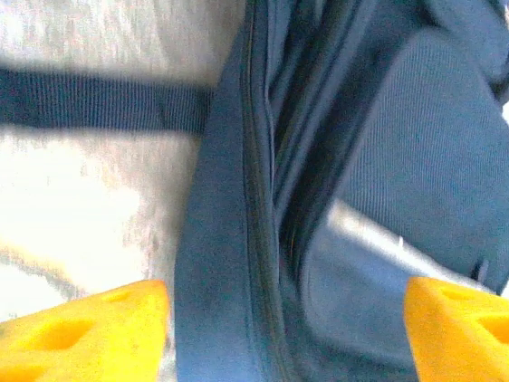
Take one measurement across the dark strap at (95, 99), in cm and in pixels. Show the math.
True size: about 2.0 cm
Opposite edges: (93, 128), (98, 77)
Size in the image = sqrt((98 - 93)^2 + (128 - 77)^2) = 51 px
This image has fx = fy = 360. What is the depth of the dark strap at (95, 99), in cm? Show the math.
Depth = focal length * true size / size in the image = 360 * 2.0 / 51 = 14.1 cm
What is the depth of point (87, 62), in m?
0.14
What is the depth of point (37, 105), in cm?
12.8
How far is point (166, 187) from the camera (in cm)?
16.9
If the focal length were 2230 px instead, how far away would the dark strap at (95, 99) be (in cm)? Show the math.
Depth = focal length * true size / size in the image = 2230 * 2.0 / 51 = 87.5 cm
